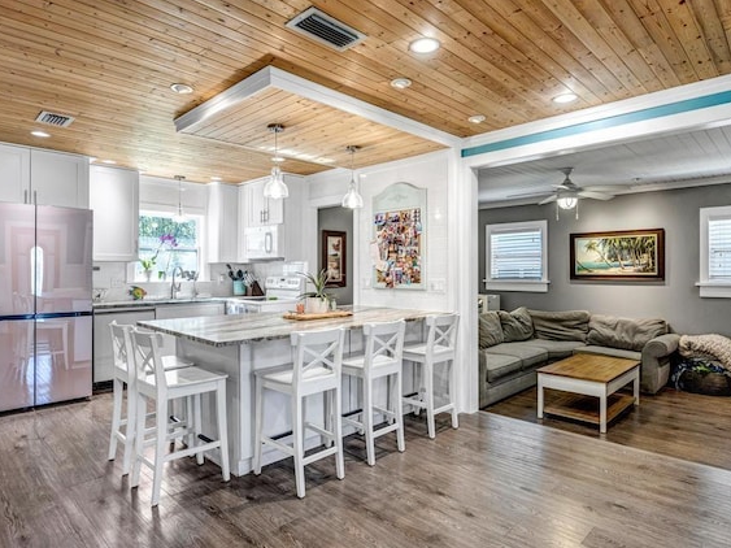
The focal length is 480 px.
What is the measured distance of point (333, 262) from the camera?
22.9 feet

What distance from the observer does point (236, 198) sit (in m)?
6.81

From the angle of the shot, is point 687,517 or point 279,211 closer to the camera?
point 687,517

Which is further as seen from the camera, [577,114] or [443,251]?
[443,251]

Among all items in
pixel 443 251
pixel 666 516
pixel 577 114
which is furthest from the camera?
pixel 443 251

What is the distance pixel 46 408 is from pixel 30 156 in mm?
2436

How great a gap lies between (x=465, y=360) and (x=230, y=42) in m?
3.22

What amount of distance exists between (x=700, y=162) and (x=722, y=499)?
3692 millimetres

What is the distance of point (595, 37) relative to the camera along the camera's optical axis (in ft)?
8.25

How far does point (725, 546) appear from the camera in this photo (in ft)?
7.51

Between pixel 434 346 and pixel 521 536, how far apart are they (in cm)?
170

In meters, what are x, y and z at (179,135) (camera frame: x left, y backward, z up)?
(1.67, -4.34, 1.25)

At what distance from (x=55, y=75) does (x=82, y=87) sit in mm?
202

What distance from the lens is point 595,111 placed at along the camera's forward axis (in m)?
3.60

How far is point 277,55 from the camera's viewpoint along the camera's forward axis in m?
2.71

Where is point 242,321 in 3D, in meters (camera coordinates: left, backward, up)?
(0.96, -3.76, -0.37)

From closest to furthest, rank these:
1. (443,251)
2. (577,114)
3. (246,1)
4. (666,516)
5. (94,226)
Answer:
(246,1) → (666,516) → (577,114) → (443,251) → (94,226)

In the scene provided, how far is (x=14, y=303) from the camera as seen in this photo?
437cm

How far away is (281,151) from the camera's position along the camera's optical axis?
14.5 ft

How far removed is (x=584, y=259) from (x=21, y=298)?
22.1ft

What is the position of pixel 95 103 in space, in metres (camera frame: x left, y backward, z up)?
(1.98, -3.54, 1.25)

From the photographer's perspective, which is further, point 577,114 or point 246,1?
point 577,114

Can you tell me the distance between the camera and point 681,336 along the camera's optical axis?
5.68 metres
